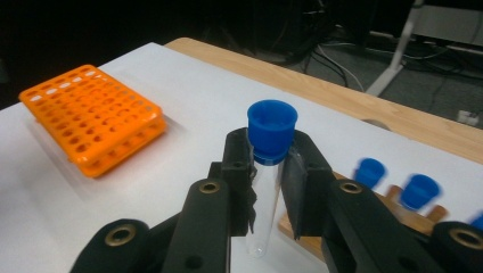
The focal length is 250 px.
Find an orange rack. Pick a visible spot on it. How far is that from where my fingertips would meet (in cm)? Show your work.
Where the fingertips would meet: at (260, 150), depth ~ 11.2 cm
Orange rack: at (101, 122), depth ~ 33.2 cm
Forward = object depth - fingertip depth = 33.2 - 11.2 = 22.0 cm
Right of the fingertips ~ -19.6 cm
Down from the fingertips ~ -2.5 cm
Distance = sqrt(forward**2 + right**2 + down**2) = sqrt(22.0**2 + (-19.6)**2 + (-2.5)**2) = 29.6 cm
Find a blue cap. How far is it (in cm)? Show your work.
Pixel: (272, 115)
Opposite edges: (272, 100), (272, 164)
Apparent size = 164 - 100 = 64 px
True size ~ 2.2 cm
Depth = focal length * true size / apparent size = 250 * 2.2 / 64 = 8.6 cm
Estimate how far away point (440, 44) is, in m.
1.68
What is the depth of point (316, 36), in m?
1.78
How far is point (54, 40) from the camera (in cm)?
96.0
